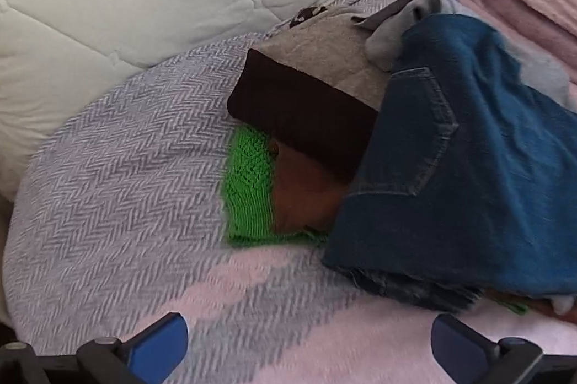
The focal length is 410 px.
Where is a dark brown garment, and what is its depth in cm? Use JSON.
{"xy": [300, 112], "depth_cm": 41.4}
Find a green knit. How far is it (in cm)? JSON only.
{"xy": [247, 194], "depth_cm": 39.4}
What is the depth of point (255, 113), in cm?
42.7
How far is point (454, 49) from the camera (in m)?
0.309
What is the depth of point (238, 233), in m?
0.372
